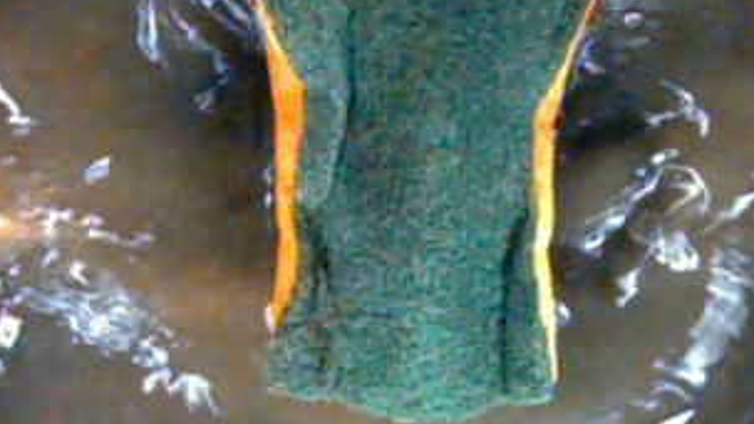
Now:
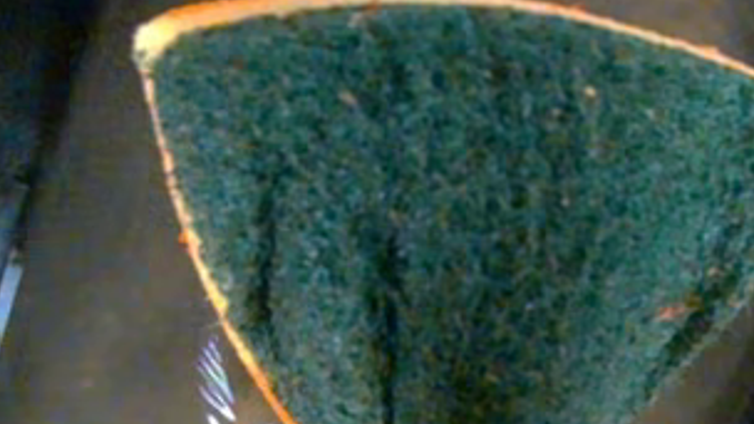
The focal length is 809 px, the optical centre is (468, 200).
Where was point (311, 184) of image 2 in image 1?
moved
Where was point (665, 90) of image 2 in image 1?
moved
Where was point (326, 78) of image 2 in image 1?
moved
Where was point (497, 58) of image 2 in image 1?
moved
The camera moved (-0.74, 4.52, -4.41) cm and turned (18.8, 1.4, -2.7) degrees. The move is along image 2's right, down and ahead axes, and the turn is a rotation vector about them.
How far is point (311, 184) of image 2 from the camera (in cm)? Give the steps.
In image 1: it moved, so can't triangulate
Estimated depth ≈ 6.9 cm
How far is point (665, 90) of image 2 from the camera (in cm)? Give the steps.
In image 1: it moved, so can't triangulate
Estimated depth ≈ 7.2 cm
